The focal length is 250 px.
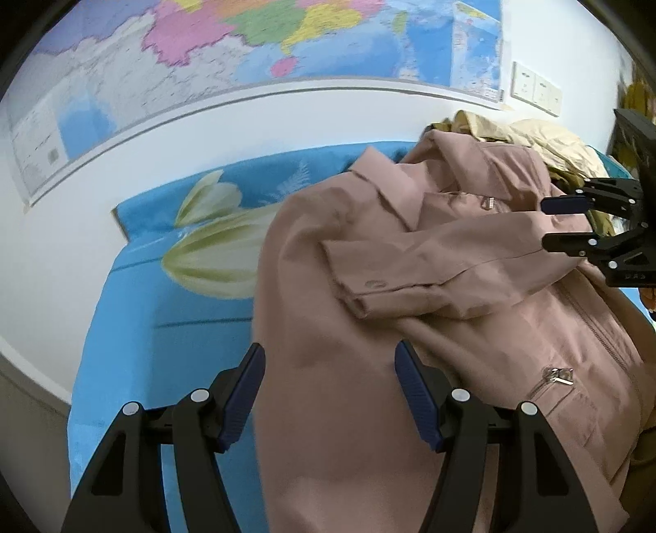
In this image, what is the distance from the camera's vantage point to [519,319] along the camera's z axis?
173mm

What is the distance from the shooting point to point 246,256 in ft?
0.867

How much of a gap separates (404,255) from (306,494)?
191 millimetres

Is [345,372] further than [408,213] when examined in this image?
No

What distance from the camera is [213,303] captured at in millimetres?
226

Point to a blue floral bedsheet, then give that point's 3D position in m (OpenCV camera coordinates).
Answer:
(164,328), at (-0.164, 0.048, 0.205)

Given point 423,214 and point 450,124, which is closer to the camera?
point 423,214

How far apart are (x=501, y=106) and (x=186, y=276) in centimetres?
63.8

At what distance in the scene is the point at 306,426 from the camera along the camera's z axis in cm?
12.5

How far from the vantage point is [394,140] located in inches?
14.50

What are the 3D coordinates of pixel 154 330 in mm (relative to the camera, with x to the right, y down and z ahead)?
(-176, 51, 202)

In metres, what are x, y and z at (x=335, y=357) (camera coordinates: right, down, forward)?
(0.003, 0.049, 0.151)

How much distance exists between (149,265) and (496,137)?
0.550 metres

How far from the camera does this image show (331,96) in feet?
0.961

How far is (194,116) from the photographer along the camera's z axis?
251 millimetres

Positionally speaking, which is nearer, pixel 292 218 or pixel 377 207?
pixel 292 218

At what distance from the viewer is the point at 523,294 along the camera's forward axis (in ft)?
0.557

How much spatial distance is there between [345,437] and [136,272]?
303mm
